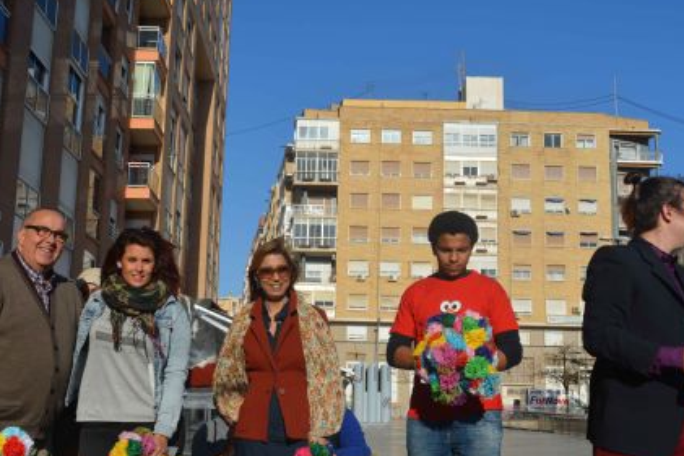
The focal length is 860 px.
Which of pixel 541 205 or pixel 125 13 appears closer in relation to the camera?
pixel 125 13

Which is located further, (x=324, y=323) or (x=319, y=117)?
(x=319, y=117)

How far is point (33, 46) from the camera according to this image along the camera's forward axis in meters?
23.0

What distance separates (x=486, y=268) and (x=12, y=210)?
52.1 m

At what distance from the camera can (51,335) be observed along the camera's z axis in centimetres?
432

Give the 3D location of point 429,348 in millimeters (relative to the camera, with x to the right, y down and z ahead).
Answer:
(428, 588, 4217)

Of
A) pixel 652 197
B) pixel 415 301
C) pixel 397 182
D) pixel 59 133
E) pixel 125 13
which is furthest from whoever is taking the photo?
pixel 397 182

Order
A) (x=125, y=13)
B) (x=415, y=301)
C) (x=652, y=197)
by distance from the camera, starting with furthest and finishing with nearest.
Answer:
(x=125, y=13) > (x=415, y=301) > (x=652, y=197)

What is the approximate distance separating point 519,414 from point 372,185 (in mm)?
24542

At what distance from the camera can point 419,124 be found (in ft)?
238

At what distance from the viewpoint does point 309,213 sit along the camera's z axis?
232 feet

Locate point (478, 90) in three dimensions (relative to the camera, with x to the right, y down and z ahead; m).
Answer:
(12.21, -12.37, 78.05)

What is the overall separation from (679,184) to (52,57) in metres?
23.0

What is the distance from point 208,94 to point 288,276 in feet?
154

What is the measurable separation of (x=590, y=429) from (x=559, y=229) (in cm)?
6872

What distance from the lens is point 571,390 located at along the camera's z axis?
222ft

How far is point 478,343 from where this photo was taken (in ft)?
14.0

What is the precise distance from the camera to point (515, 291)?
226 feet

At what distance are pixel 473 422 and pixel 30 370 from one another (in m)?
2.26

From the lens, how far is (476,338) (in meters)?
4.27

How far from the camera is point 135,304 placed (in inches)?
173

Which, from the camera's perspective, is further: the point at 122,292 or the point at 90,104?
the point at 90,104

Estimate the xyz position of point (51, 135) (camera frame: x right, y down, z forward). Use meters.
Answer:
(-8.18, -2.61, 24.03)
